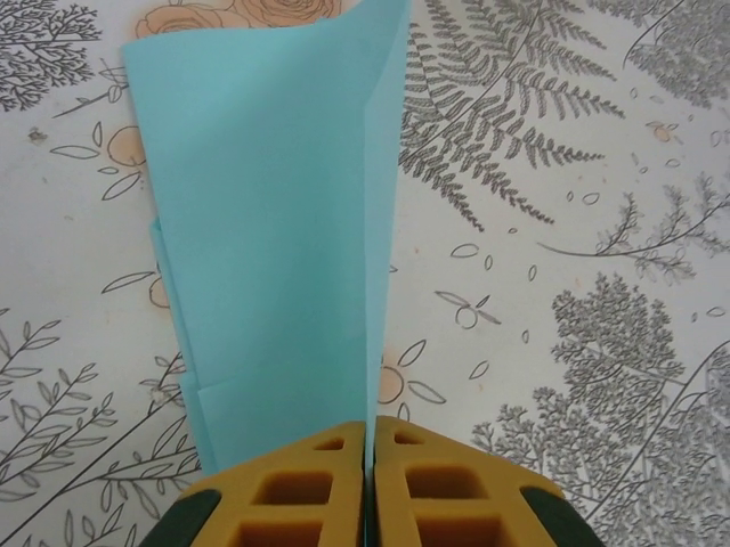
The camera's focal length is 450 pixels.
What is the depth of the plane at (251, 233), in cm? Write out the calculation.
Real span ≈ 6.3 cm
Edge pixels: (155, 228), (391, 241)
Span in pixels = √((391 − 155)² + (241 − 228)²) = 236 px
Distance = focal length × real span ÷ span in pixels = 450 × 6.3 ÷ 236 = 12.0 cm
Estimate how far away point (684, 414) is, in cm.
13.8
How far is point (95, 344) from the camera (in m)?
0.100
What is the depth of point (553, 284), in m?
0.142
